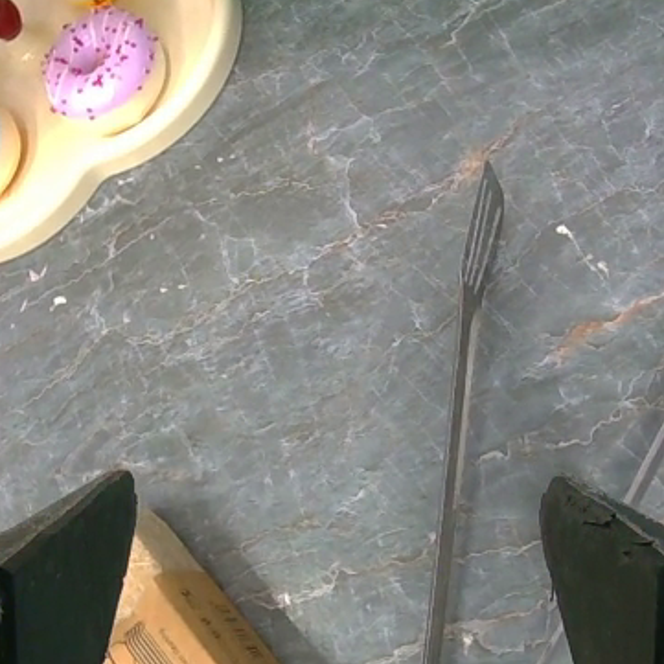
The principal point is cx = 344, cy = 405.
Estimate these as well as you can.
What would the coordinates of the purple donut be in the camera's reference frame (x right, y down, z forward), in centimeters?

[-13.2, -18.5, 38.5]

